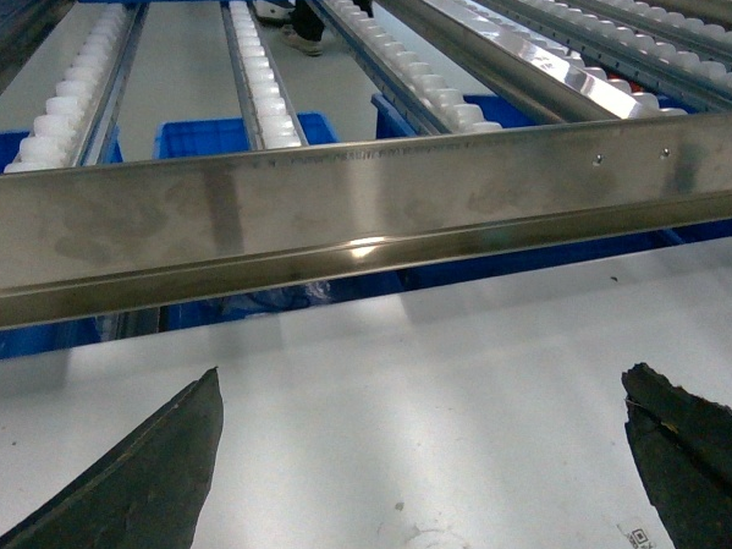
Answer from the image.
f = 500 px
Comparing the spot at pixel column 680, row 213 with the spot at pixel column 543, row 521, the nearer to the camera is the spot at pixel column 543, row 521.
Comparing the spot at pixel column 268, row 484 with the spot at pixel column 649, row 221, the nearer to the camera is the spot at pixel column 268, row 484.
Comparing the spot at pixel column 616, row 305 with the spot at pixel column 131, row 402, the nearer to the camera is the spot at pixel column 131, row 402.
